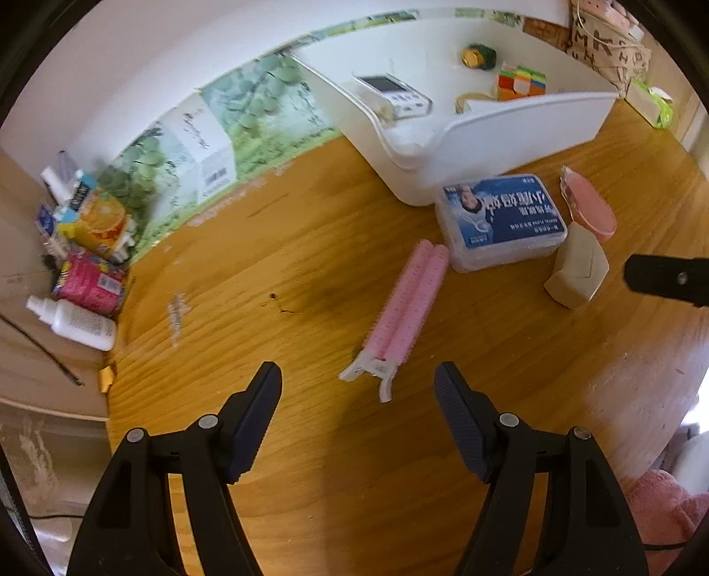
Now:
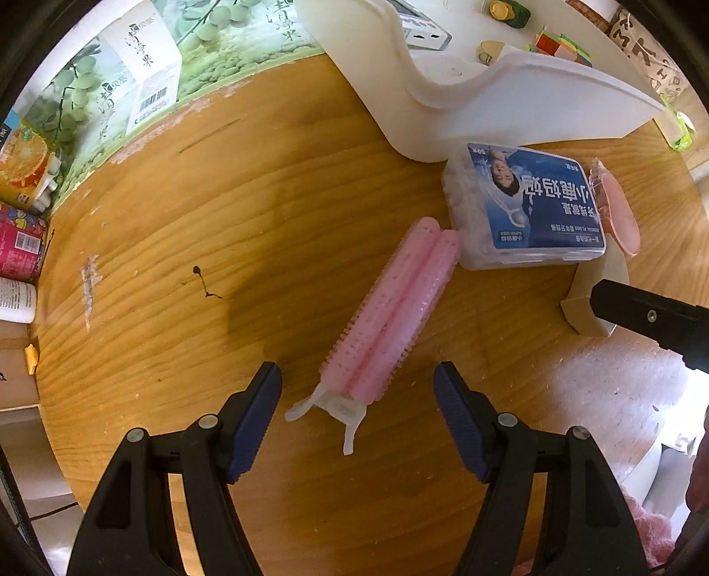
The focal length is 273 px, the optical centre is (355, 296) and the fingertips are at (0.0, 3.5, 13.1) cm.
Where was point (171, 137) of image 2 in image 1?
[239, 206]
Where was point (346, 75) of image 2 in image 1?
[360, 150]
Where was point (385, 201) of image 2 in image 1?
[397, 237]
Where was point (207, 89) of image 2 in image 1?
[261, 169]
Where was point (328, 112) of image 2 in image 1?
[352, 181]
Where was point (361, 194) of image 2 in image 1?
[380, 235]
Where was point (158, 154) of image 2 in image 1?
[230, 219]
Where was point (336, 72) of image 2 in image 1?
[353, 149]
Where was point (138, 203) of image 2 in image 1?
[219, 254]
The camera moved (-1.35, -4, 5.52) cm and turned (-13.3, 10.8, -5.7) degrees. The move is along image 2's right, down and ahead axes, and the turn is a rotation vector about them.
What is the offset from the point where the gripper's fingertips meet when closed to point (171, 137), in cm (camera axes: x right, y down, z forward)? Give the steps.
In image 1: (239, 206)
Lens distortion: too large to triangulate
Depth by eye ≈ 14.2 cm
Right of the camera ≈ -13.7 cm
Down from the camera ≈ -11.8 cm
Offset = (right, down, depth) − fingertips = (-13.7, -11.8, 14.2) − (0.0, 3.5, 13.1) = (-13.7, -15.3, 1.1) cm
Between the fingers? no
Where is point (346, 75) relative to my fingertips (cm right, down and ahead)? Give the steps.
In image 1: (360, 150)
Lens distortion: too large to triangulate
Depth by eye ≈ 13.7 cm
Right of the camera ≈ -0.6 cm
Down from the camera ≈ -14.7 cm
Offset = (right, down, depth) − fingertips = (-0.6, -14.7, 13.7) − (0.0, 3.5, 13.1) = (-0.6, -18.2, 0.6) cm
Between the fingers? no
